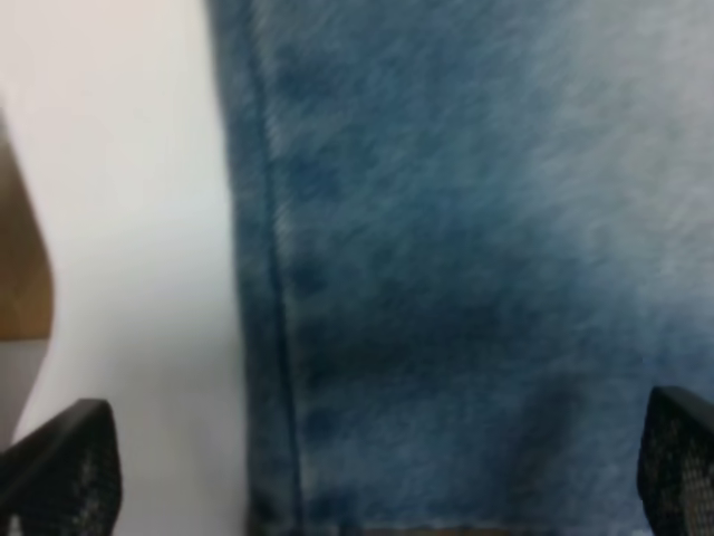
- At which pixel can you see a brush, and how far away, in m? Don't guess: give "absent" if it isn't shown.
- absent
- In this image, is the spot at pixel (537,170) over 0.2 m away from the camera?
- nope
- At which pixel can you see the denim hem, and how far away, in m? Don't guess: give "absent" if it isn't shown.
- (268,279), 0.13 m
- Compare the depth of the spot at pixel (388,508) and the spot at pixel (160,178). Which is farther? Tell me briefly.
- The spot at pixel (388,508), I'd say.
